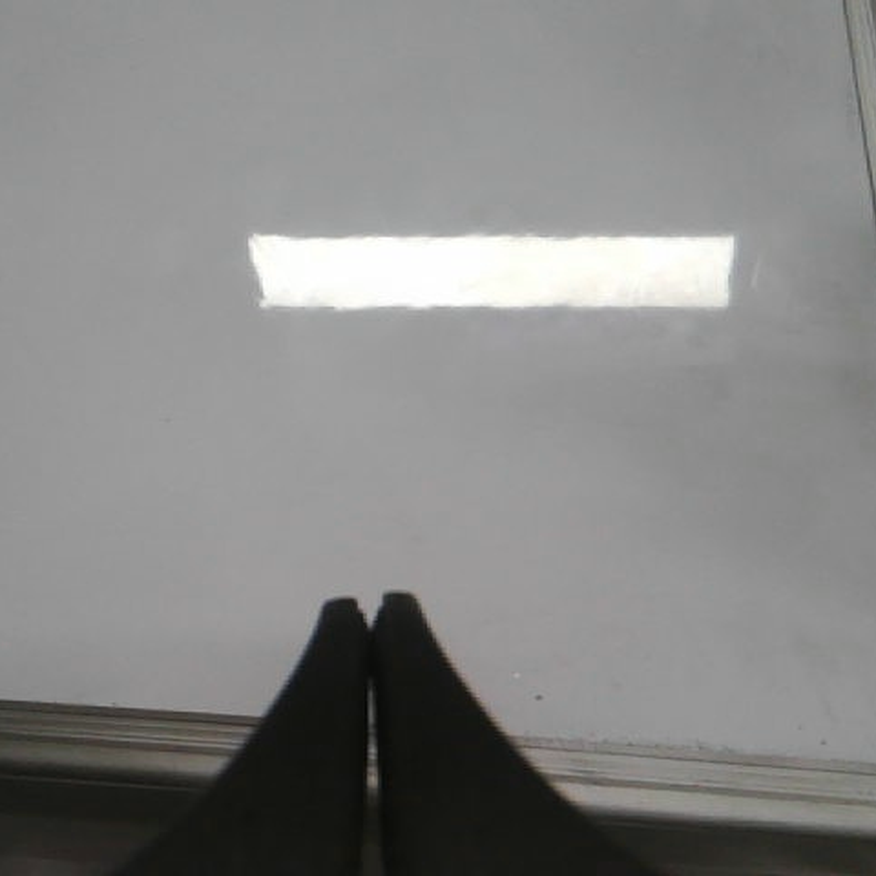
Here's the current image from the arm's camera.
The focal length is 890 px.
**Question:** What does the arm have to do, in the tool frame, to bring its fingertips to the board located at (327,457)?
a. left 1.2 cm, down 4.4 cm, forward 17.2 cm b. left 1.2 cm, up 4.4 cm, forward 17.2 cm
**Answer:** a

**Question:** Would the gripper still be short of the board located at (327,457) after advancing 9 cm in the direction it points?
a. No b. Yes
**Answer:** b

